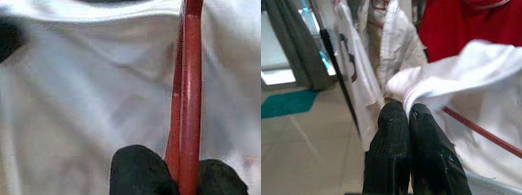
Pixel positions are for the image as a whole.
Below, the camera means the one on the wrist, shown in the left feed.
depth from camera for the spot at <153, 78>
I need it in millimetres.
201 mm.
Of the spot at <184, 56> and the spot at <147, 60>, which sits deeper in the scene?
The spot at <147, 60>.
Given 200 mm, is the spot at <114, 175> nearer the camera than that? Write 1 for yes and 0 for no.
1
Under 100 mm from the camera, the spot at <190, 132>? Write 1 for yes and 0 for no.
1
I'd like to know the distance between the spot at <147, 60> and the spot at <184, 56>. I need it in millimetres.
99 mm.
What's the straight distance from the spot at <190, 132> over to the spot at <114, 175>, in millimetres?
19 mm.
